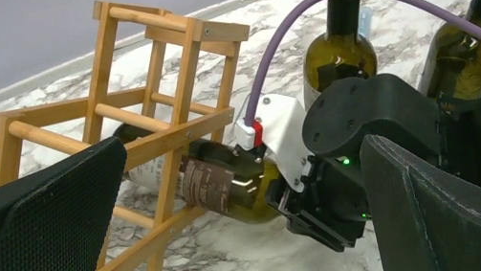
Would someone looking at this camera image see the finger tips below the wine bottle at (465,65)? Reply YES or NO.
YES
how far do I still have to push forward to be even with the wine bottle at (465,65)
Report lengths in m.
About 0.190 metres
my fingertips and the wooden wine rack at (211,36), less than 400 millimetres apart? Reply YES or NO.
YES
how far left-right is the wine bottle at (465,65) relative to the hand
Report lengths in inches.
Right by 8.0 inches
